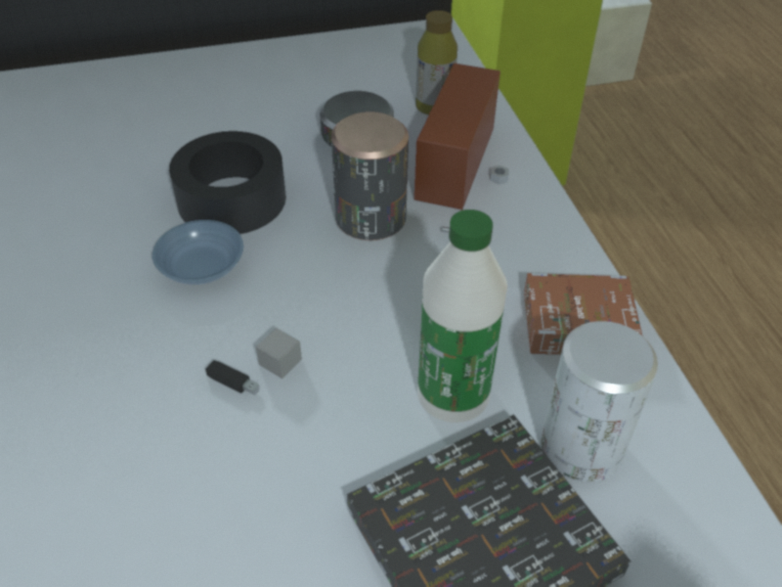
The direct distance between the surface at (425, 539) and the bowl at (197, 251) works out to three hundred eighty-five millimetres.
The direct distance between the can at (597, 399) and the plug at (231, 378) works out to three hundred eight millimetres.
In terms of distance to the camera, between the can at (597, 399) and the surface at (519, 34) the larger belongs to the surface at (519, 34).
Between the plug at (231, 378) and the bowl at (197, 251), the nearer to the camera turns out to be the plug.
The distance of the surface at (519, 34) from the surface at (415, 529) is about one thousand four hundred forty-nine millimetres.
